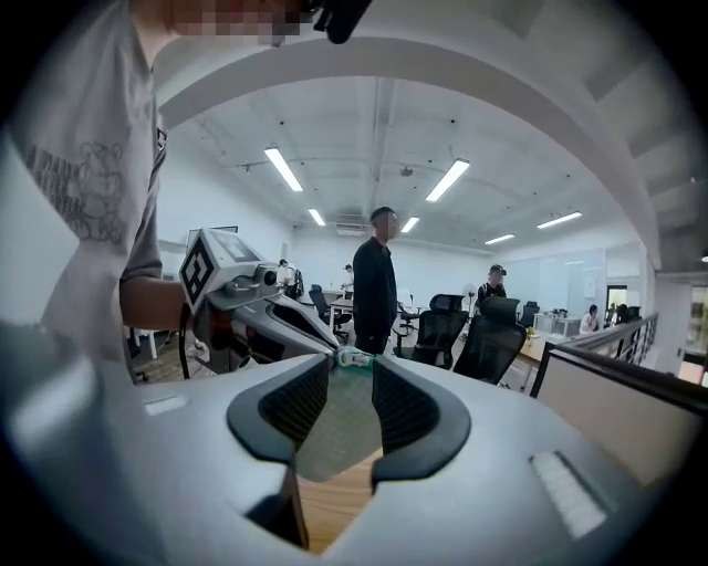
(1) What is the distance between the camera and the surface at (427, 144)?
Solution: 2.37 metres, roughly.
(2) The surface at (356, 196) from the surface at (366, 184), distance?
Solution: I get 0.68 metres.
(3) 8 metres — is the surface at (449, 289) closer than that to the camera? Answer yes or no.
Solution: yes
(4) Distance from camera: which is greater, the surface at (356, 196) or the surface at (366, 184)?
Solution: The surface at (356, 196) is the more distant one.
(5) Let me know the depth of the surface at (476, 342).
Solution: The depth is 1.07 metres.
